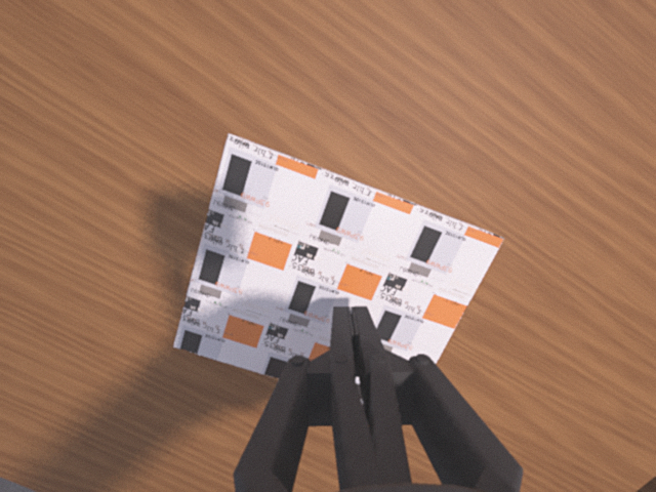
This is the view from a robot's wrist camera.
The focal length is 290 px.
The estimated depth of the box seen at column 319, row 260 from the camera is 16.6 centimeters.
The z-distance from the camera to pixel column 186, row 116 is 17.0 centimeters.
In the real scene, the box seen at column 319, row 260 and pixel column 75, row 335 are separated by 18.9 centimeters, point to point.
The range from the camera to pixel column 24, row 84 is 16.6 centimeters.
Pixel column 108, row 294 appears at a camera distance of 20.0 centimeters.
Taking depth into account, pixel column 533, row 475 and pixel column 24, row 84 are 45.1 centimeters apart.
